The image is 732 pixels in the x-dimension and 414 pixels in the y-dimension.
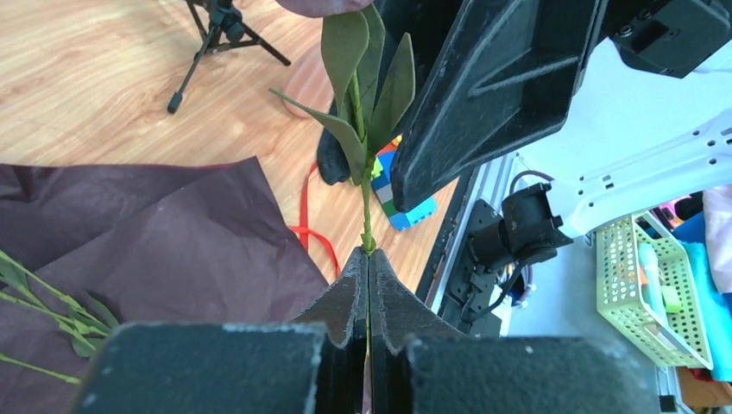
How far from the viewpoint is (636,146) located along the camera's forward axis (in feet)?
2.213

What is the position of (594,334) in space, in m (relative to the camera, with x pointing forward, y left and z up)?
(0.648, -0.388, -0.217)

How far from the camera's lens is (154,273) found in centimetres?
30.9

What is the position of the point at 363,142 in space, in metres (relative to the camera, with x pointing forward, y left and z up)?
(0.122, 0.003, 0.022)

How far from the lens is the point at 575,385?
0.103 feet

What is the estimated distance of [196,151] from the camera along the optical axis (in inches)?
15.62

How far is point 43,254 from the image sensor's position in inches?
11.26

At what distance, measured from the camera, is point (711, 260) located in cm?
78.7

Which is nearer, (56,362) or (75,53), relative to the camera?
(56,362)

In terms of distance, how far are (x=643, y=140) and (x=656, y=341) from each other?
0.361 meters

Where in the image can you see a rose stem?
(366, 210)

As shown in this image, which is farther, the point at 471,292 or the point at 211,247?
the point at 471,292

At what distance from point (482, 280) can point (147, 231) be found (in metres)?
0.417

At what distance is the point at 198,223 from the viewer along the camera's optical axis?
32.8cm

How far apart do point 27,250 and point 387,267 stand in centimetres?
31.4

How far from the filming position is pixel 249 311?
0.344m

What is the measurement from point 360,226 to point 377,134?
352 millimetres

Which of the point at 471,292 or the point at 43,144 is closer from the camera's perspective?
the point at 43,144
